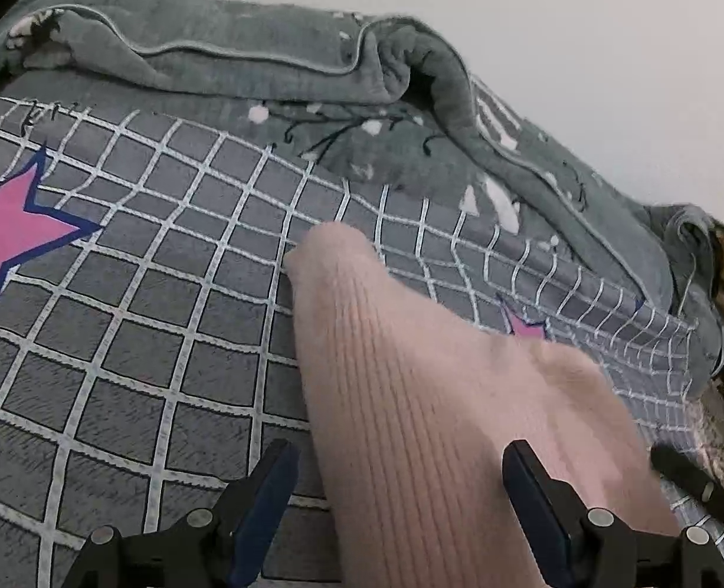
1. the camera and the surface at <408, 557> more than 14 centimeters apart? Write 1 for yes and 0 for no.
0
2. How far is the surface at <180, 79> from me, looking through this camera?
Somewhere near 26.4 centimeters.
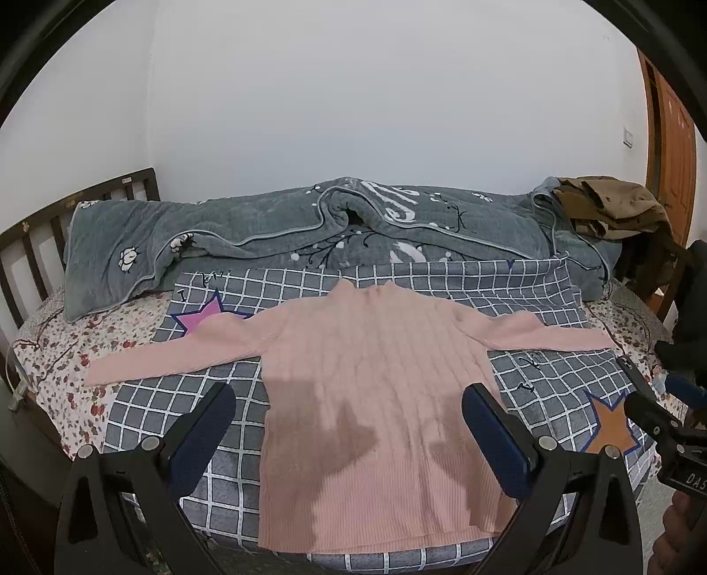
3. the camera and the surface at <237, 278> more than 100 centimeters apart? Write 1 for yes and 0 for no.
0
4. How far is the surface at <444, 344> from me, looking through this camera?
Somewhere near 44.8 centimeters.
